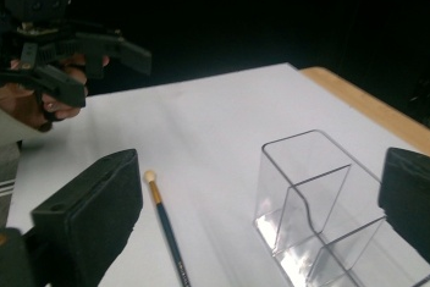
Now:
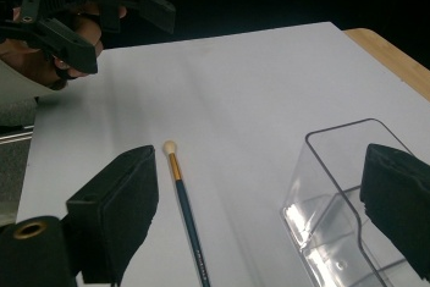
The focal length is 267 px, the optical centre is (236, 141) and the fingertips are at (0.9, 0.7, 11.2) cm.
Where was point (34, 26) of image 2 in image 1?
[32, 71]
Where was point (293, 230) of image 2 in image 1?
[266, 238]
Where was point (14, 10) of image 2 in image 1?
[11, 62]
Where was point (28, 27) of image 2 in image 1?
[27, 72]
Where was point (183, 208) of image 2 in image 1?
[165, 227]
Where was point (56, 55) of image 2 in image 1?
[50, 94]
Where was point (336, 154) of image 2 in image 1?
[291, 163]
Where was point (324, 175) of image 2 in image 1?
[279, 176]
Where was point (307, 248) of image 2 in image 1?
[278, 251]
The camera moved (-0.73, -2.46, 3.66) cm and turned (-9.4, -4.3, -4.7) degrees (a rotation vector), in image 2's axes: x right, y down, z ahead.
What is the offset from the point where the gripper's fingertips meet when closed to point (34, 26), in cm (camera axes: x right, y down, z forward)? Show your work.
Match in image 1: (32, 71)
Lens distortion: small
With the camera's turn undone = (32, 71) rotated by (9.4, 4.3, 4.7) degrees = (59, 11)
Parallax in x = 59 - 34 = 25 px
Pixels from centre = 59 - 236 = -177 px
Depth = (focal length · move right - pixels from centre · move ahead) / parallax = (267 · (-0.73) - (-177) · 3.66) / 25 = (-194.91 - (-647.82)) / 25 = 452.91 / 25 = 18.1 cm
Right of the camera ≈ -13.9 cm
Down from the camera ≈ -7.9 cm
From the fingertips = (right, down, depth) - fingertips = (-13.9, -7.9, 18.1) - (0.9, 0.7, 11.2) = (-14.8, -8.6, 6.9) cm
Between the fingers? no
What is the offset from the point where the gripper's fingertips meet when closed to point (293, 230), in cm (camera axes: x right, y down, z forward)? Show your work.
Match in image 1: (266, 238)
Lens distortion: small
With the camera's turn undone = (266, 238) rotated by (9.4, 4.3, 4.7) degrees = (279, 194)
Parallax in y = 194 - 230 = -36 px
Pixels from centre = 194 - 141 = 53 px
Depth = (focal length · move down - pixels from centre · move ahead) / parallax = (267 · (-2.46) - 53 · 3.66) / (-36) = (-656.82 - 193.98) / (-36) = -850.8 / (-36) = 23.6 cm
Right of the camera = (x - centre x) · depth / focal length = (293 - 236) · 23.6 / 267 = 5.0 cm
Down from the camera = (y - centre y) · depth / focal length = (230 - 141) · 23.6 / 267 = 7.9 cm
From the fingertips = (right, down, depth) - fingertips = (5.0, 7.9, 23.6) - (0.9, 0.7, 11.2) = (4.1, 7.2, 12.4) cm
Between the fingers? no
